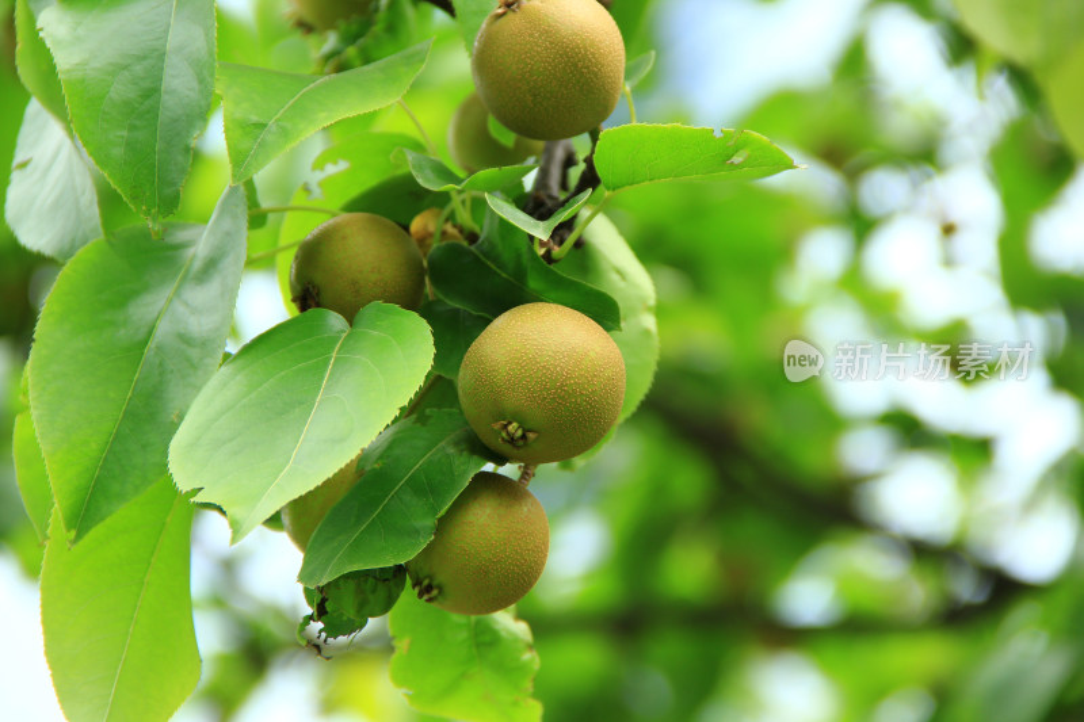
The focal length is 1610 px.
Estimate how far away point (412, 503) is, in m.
0.372
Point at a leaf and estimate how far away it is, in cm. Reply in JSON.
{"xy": [130, 355], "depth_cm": 39.2}
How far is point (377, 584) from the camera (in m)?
0.380
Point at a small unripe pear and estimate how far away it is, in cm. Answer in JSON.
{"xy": [542, 384], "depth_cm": 36.7}
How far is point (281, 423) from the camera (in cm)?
36.1
